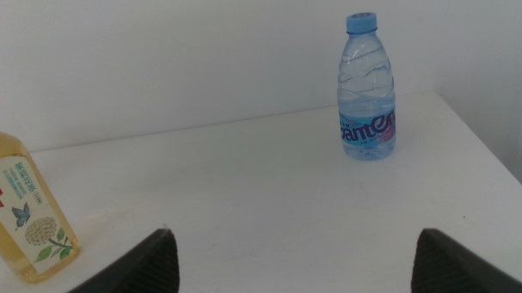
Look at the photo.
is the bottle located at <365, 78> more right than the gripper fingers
Yep
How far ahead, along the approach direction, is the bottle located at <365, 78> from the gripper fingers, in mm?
~330 mm
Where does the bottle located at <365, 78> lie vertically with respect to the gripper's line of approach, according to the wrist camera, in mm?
Up 5 mm
